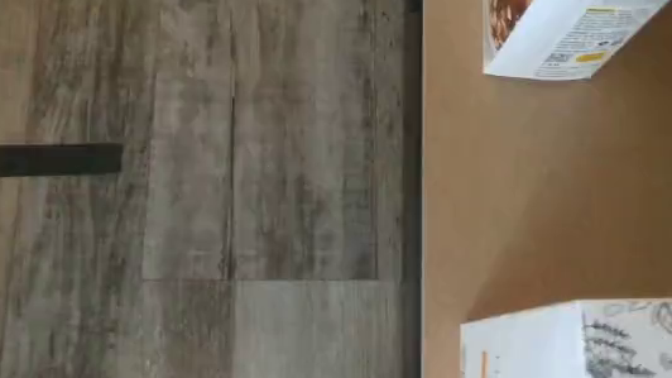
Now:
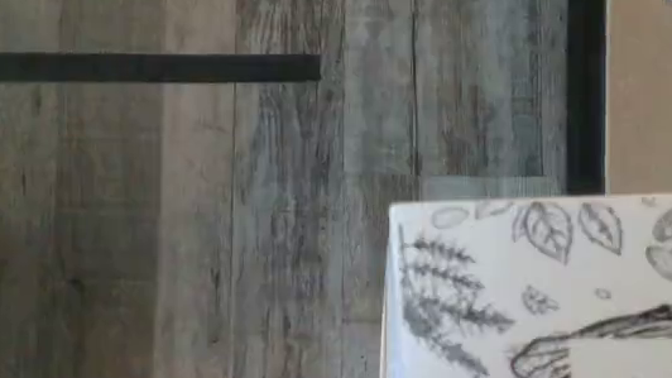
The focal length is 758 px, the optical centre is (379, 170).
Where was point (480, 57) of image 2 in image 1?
[308, 146]
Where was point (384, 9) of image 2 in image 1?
[200, 94]
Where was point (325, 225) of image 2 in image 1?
[114, 342]
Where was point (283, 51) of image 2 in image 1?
[80, 140]
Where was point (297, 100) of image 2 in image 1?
[92, 195]
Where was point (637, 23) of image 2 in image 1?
[455, 101]
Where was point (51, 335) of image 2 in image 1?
out of view
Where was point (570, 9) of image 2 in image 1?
[408, 94]
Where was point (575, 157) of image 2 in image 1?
[411, 257]
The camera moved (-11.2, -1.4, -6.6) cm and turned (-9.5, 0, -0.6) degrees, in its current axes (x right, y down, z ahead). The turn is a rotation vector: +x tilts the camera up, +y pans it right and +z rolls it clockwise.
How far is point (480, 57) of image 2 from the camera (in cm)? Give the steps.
Match in image 1: (308, 146)
Lens distortion: small
Without the rotation = (308, 146) rotated by (9.5, 0, 0.6) degrees = (308, 18)
Parallax in x = 308 - 480 = -172 px
Pixels from centre = 308 - 379 = -71 px
Depth = (focal length · move right - pixels from centre · move ahead) / parallax = (758 · (-11.2) - (-71) · (-6.6)) / (-172) = (-8489.6 - 468.6) / (-172) = -8958.2 / (-172) = 52.1 cm
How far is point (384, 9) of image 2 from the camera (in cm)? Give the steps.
Match in image 1: (200, 94)
Lens distortion: small
Without the rotation = (200, 94) rotated by (9.5, 0, 0.6) degrees = (196, -38)
Parallax in x = 196 - 384 = -188 px
Pixels from centre = 196 - 379 = -183 px
Depth = (focal length · move right - pixels from centre · move ahead) / parallax = (758 · (-11.2) - (-183) · (-6.6)) / (-188) = (-8489.6 - 1207.8) / (-188) = -9697.4 / (-188) = 51.6 cm
